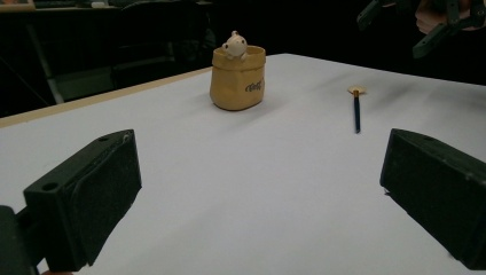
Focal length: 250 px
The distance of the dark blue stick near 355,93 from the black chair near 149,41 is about 95 cm.
